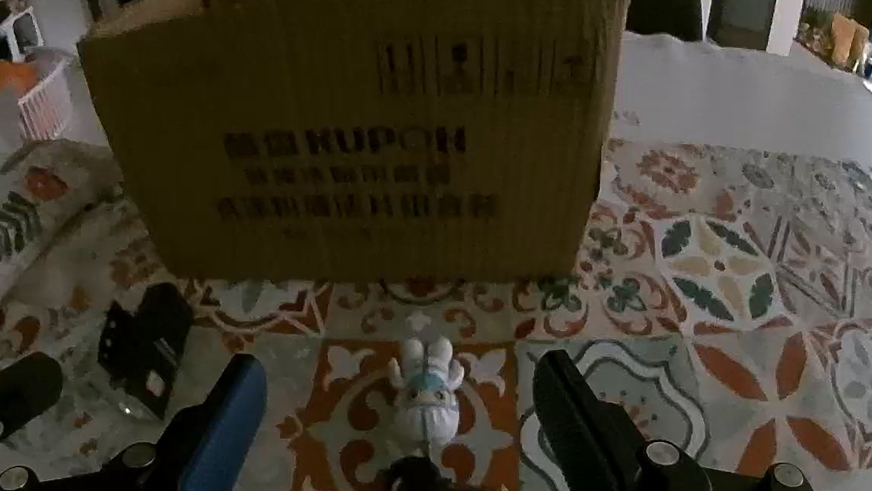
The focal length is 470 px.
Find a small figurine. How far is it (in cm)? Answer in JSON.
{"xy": [426, 405], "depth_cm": 16.8}
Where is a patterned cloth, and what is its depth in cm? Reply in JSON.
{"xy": [766, 309], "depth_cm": 20.8}
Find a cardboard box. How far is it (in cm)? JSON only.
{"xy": [337, 111], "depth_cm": 17.8}
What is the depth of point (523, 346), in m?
0.212
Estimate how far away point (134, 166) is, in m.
0.202
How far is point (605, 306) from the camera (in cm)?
22.5
